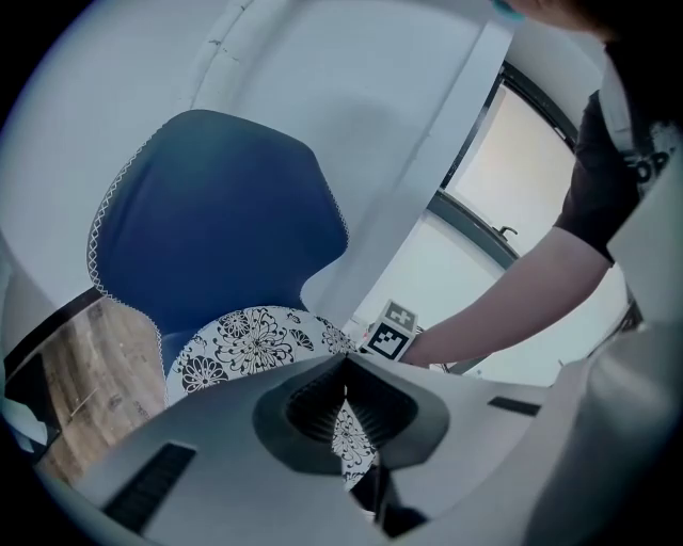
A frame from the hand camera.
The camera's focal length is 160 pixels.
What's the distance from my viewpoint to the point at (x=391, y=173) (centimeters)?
about 38.0 cm
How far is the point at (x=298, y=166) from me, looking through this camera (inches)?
about 10.6 in
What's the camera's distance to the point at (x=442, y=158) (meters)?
about 0.321 m
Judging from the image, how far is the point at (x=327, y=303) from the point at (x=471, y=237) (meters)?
about 0.697 m
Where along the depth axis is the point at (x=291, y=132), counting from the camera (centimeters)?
about 39.8 cm
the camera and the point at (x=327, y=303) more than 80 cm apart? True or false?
false
